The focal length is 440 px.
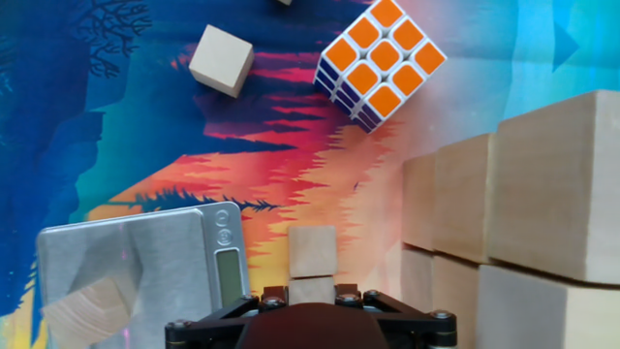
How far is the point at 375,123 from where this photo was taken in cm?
27.3

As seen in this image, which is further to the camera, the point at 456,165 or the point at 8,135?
the point at 8,135

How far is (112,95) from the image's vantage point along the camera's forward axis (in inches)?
11.64

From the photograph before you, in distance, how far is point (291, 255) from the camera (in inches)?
10.92

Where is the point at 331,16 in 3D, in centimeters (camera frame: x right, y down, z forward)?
(1.3, -11.7, 31.3)

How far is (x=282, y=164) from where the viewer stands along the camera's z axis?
12.02 inches

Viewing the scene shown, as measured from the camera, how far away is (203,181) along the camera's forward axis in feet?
0.98

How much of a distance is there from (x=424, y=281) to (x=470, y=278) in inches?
2.47

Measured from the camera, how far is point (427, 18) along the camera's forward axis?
0.32m

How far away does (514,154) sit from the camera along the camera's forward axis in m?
0.18

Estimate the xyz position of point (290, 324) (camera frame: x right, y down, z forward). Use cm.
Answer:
(-0.6, 3.9, 11.9)

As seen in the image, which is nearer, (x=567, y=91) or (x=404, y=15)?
(x=404, y=15)

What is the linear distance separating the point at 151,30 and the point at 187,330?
0.777ft

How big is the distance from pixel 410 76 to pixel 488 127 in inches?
3.81

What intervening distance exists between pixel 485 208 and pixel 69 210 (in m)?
0.26

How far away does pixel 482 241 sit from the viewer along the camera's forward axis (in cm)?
19.4

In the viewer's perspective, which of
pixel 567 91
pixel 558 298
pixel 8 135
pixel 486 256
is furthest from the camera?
pixel 567 91

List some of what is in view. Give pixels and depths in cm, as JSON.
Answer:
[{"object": "small block", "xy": [310, 290], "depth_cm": 27.4}]
